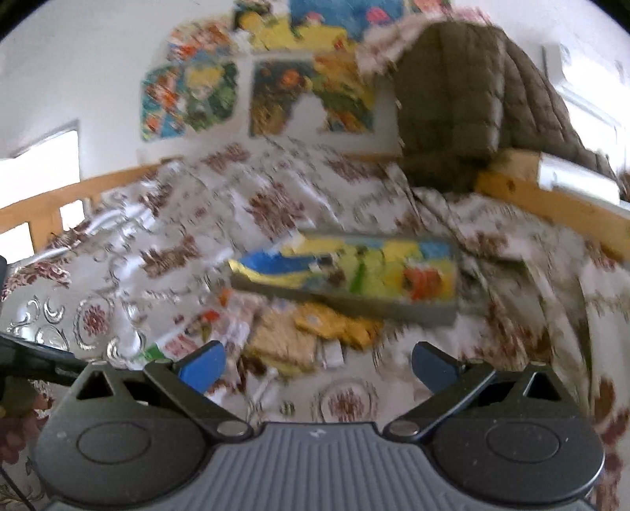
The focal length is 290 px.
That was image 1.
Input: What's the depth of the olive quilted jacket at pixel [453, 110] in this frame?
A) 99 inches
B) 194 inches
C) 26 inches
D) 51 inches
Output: C) 26 inches
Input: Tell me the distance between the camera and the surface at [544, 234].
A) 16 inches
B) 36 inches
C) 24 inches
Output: A) 16 inches
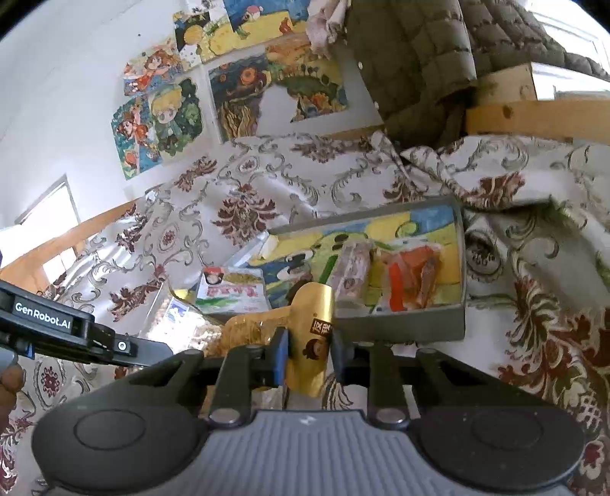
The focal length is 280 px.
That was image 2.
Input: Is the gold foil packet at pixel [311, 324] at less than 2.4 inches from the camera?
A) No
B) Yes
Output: A) No
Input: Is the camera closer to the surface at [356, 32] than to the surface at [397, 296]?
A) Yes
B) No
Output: B) No
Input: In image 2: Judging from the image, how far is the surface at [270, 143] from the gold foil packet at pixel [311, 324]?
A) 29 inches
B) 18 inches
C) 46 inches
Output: A) 29 inches
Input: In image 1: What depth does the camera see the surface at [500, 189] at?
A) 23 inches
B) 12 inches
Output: A) 23 inches
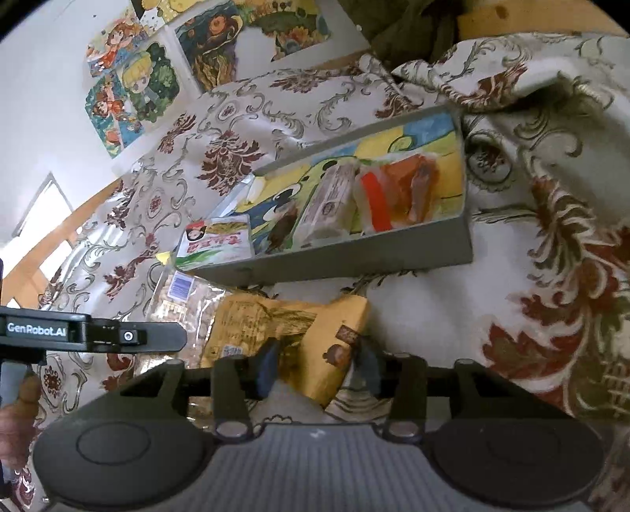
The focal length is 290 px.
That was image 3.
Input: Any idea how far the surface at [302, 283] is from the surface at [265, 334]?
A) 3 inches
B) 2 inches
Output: A) 3 inches
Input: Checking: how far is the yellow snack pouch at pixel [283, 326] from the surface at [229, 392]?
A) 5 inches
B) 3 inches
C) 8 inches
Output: B) 3 inches
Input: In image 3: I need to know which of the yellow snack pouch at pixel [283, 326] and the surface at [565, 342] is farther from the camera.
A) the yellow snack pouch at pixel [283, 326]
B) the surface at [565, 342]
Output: A) the yellow snack pouch at pixel [283, 326]
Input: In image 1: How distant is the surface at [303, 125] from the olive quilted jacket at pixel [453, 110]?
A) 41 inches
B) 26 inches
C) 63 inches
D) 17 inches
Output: B) 26 inches
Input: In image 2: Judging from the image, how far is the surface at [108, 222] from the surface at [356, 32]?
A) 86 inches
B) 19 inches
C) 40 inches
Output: C) 40 inches
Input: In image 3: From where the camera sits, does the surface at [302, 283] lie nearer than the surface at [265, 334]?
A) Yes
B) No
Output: B) No
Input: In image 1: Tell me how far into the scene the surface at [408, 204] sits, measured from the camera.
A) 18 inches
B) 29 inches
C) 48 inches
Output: B) 29 inches
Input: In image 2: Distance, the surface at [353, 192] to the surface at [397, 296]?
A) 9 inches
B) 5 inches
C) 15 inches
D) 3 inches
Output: C) 15 inches
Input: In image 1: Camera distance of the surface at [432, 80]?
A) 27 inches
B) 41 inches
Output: A) 27 inches
